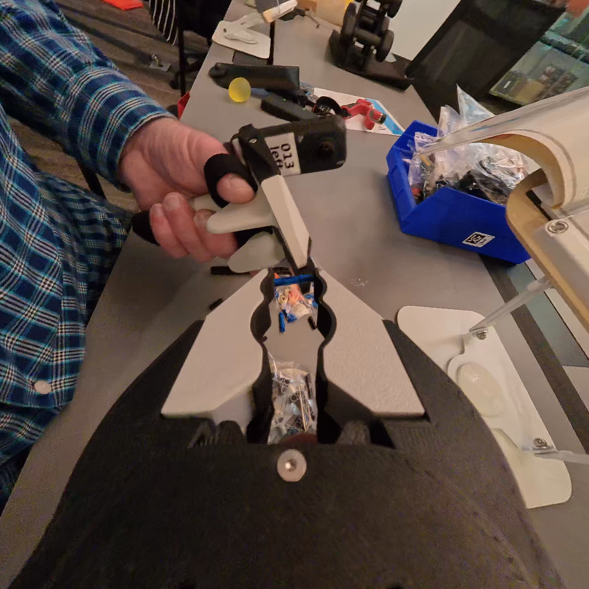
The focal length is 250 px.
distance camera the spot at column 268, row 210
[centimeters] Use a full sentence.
By my estimate, the spot at column 268, row 210 is 15.6cm from the camera.

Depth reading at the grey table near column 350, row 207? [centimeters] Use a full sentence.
Seen from the camera, the grey table near column 350, row 207 lies at a depth of 44.4cm.

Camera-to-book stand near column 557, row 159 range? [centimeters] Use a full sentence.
Measured from the camera, the book stand near column 557, row 159 is 17.8cm away.

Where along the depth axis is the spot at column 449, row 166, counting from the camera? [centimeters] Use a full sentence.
From the lens, the spot at column 449, row 166 is about 40.0cm away.

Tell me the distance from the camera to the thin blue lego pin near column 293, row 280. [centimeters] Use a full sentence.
The thin blue lego pin near column 293, row 280 lies at roughly 15.0cm from the camera.

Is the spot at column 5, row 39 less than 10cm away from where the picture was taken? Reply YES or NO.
NO

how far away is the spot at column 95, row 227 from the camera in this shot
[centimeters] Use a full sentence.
From the lens, the spot at column 95, row 227 is about 28.6cm away.

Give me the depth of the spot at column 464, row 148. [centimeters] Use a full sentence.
The spot at column 464, row 148 has a depth from the camera of 36.9cm.

